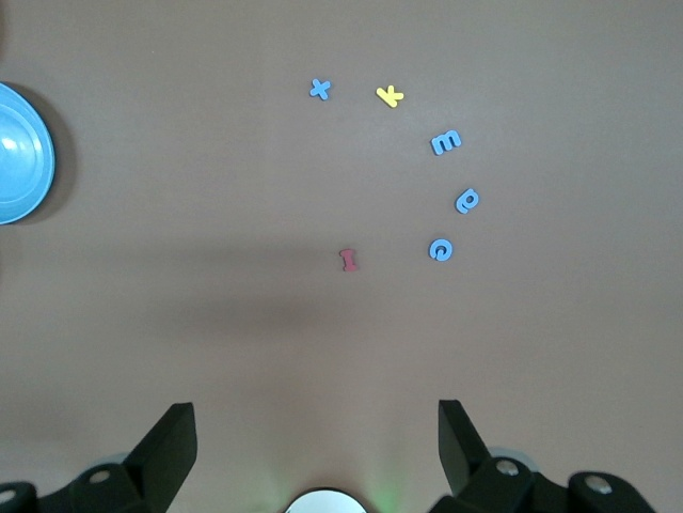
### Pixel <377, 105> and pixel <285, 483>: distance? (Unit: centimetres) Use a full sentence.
The vector from pixel <377, 105> to pixel <285, 483> has a length of 61.2 cm.

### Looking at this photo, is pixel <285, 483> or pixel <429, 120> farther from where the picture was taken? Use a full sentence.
Comparing pixel <285, 483> with pixel <429, 120>, the object at greater depth is pixel <285, 483>.

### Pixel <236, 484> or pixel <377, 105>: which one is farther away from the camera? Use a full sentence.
Between pixel <377, 105> and pixel <236, 484>, the one that lies farther from the camera is pixel <236, 484>.

